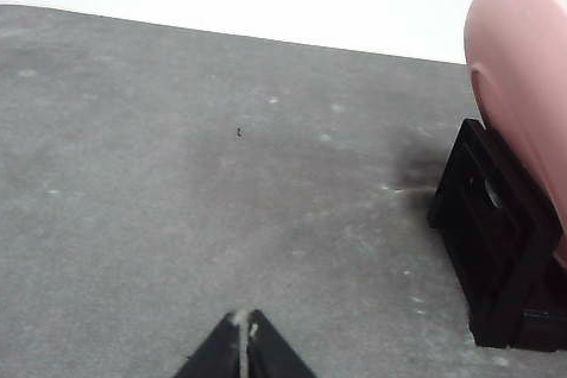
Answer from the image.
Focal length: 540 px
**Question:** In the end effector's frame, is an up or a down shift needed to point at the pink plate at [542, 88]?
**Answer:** up

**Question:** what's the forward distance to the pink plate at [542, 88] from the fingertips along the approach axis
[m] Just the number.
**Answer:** 0.119

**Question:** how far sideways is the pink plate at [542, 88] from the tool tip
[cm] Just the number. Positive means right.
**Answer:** 12.1

